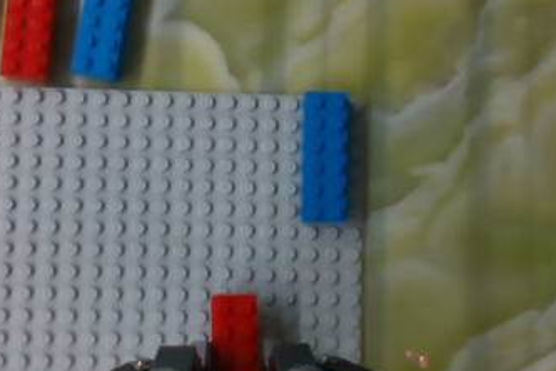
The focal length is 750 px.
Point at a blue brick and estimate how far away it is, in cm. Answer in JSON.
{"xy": [328, 106], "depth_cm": 27.4}
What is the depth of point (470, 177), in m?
0.28
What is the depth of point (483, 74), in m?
0.29
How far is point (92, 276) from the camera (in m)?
0.27
